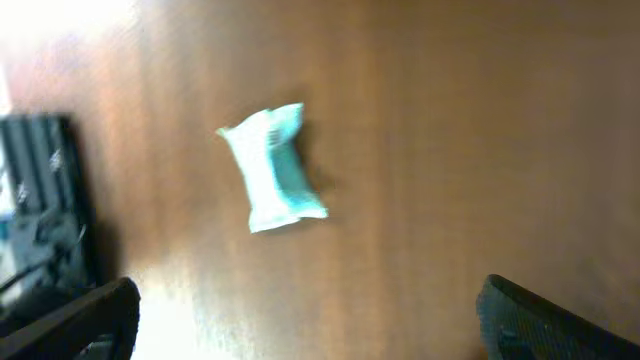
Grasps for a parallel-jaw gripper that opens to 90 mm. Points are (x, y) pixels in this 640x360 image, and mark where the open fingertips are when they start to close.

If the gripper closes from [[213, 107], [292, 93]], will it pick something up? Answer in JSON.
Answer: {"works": false, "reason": "misses"}

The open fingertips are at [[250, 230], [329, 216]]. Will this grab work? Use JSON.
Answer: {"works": false, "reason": "slips"}

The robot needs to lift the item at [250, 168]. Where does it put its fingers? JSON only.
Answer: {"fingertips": [[231, 183], [309, 164]]}

